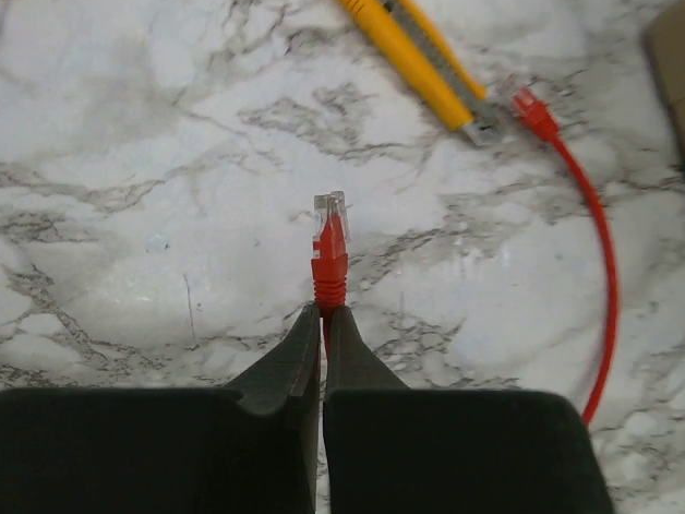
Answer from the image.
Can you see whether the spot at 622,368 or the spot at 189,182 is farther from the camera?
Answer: spot at 622,368
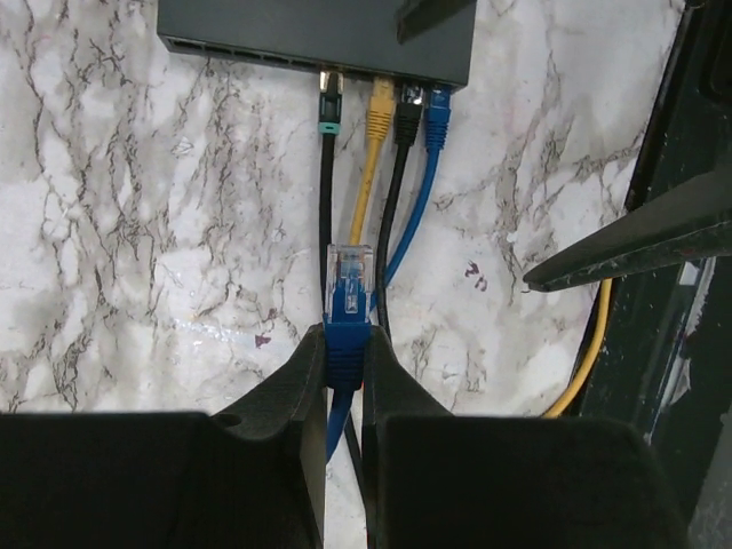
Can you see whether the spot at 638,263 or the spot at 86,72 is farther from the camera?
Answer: spot at 86,72
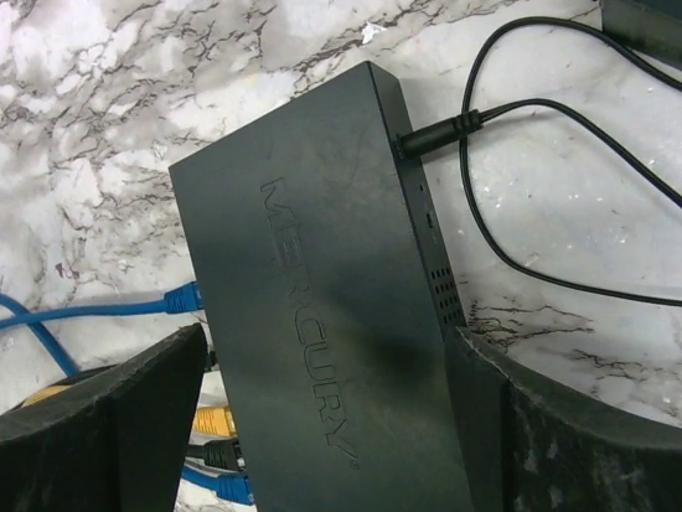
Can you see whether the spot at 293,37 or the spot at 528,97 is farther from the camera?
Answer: spot at 293,37
